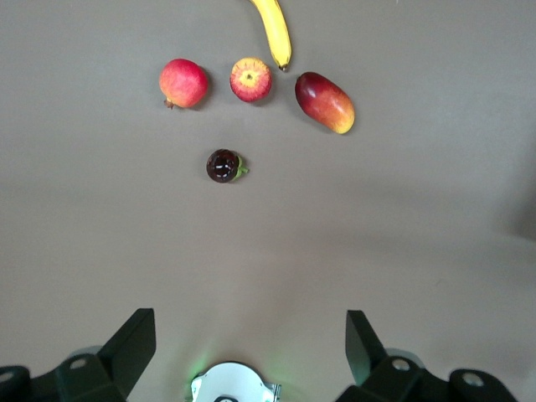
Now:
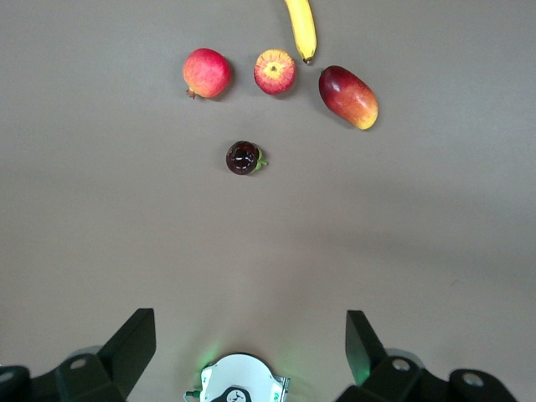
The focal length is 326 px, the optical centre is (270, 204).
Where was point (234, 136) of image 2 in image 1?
[214, 144]
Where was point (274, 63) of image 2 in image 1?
[249, 71]
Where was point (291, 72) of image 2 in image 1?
[266, 79]
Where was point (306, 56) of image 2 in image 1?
[281, 63]
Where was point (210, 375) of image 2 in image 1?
[200, 385]
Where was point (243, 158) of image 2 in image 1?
[223, 166]
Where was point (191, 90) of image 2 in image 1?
[168, 100]
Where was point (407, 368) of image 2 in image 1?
on the gripper
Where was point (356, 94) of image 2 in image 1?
[331, 99]
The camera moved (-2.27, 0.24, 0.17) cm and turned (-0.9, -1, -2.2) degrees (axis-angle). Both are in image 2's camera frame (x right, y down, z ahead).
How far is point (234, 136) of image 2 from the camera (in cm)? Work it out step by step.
Same point in image 1: (214, 144)
Lens distortion: small
Without the rotation = (214, 144) rotated by (0.9, 1, 2.2) degrees = (222, 137)
Disparity in x = 222 - 234 = -12 px
Pixels from centre = 222 - 270 = -48 px
Depth = (focal length * move right - pixels from centre * move ahead) / disparity = (326 * (-2.27) - (-48) * 0.17) / (-12) = (-740.02 - (-8.16)) / (-12) = -731.86 / (-12) = 61.0 cm
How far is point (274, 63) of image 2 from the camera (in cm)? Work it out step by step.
Same point in image 1: (249, 71)
Lens distortion: small
Without the rotation = (249, 71) rotated by (0.9, 1, 2.2) degrees = (260, 64)
Disparity in x = 260 - 274 = -14 px
Pixels from centre = 260 - 270 = -10 px
Depth = (focal length * move right - pixels from centre * move ahead) / disparity = (326 * (-2.27) - (-10) * 0.17) / (-14) = (-740.02 - (-1.7)) / (-14) = -738.32 / (-14) = 52.7 cm
